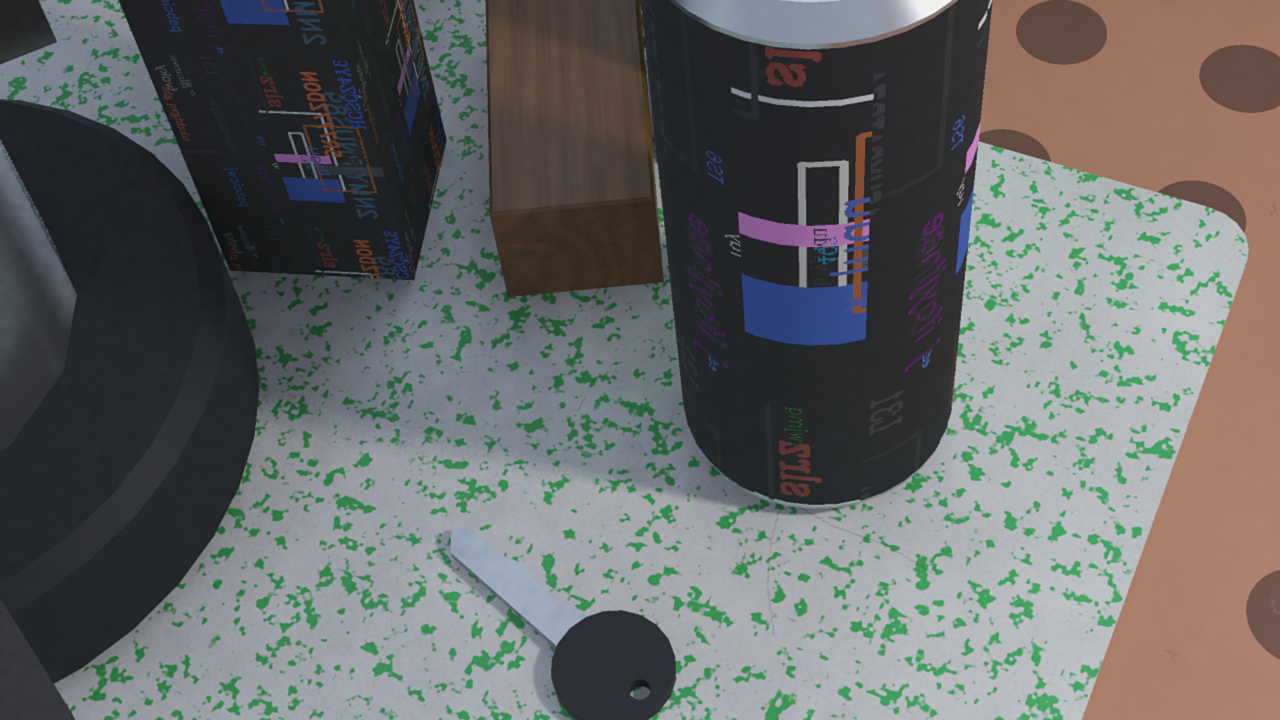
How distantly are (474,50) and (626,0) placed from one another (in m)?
0.050

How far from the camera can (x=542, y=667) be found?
360 millimetres

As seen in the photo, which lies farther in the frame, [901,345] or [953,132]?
[901,345]

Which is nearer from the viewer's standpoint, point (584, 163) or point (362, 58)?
point (362, 58)

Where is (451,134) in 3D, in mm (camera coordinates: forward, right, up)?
(437, -42, 51)

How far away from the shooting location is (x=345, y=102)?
0.368 metres

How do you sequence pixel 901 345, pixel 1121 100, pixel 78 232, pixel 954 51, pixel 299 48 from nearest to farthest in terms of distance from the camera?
pixel 954 51
pixel 901 345
pixel 299 48
pixel 78 232
pixel 1121 100

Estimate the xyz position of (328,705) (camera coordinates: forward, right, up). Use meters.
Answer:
(0.359, -0.057, -0.064)

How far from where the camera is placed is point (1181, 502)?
0.372 metres

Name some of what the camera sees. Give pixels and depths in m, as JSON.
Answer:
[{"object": "block", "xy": [570, 146], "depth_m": 0.394}]

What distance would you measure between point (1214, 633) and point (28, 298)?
0.223 m

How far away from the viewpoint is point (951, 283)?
331mm

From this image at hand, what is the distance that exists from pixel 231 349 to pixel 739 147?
0.131 m

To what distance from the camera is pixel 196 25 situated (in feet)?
1.164

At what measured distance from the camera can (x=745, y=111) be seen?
0.281 m

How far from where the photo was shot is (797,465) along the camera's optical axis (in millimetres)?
358

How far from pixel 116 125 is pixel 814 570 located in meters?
0.196

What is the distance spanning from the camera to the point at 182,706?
0.361m
